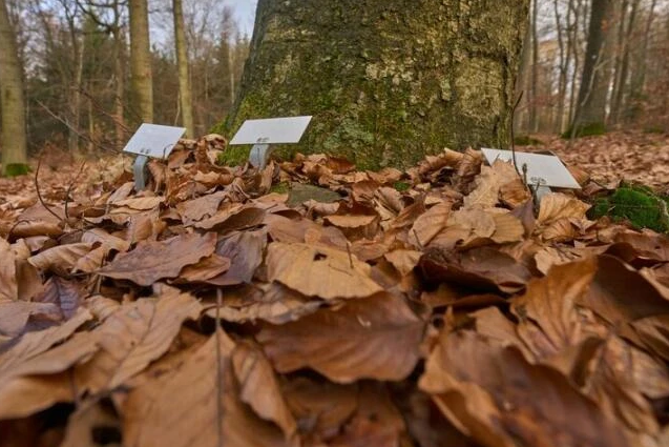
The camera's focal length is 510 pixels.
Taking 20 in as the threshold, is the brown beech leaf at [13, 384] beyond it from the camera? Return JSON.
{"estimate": false}

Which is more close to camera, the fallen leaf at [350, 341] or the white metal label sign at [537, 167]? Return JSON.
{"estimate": "fallen leaf"}

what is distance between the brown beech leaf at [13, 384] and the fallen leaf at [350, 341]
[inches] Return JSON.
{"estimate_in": 6.1}

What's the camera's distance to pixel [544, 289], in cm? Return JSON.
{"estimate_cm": 28.0}

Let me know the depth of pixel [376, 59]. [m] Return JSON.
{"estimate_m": 0.578}

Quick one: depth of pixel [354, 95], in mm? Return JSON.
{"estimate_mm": 584}

